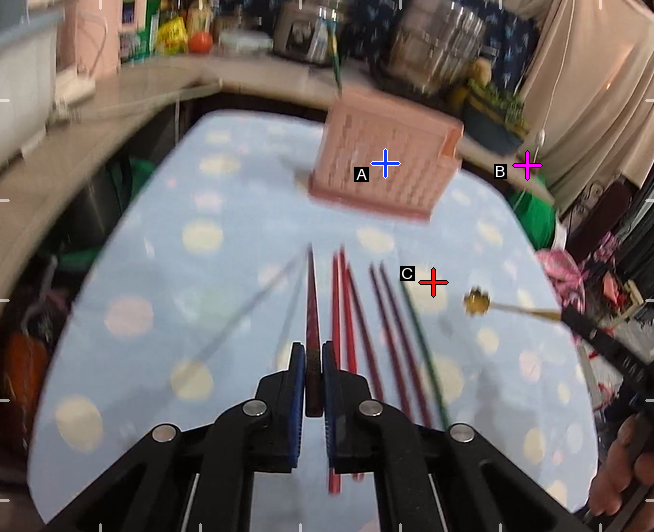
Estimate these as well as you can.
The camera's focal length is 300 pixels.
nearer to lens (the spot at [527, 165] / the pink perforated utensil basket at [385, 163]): the pink perforated utensil basket at [385, 163]
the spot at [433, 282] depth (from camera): 348 mm
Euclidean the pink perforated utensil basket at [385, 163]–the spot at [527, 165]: 851 mm
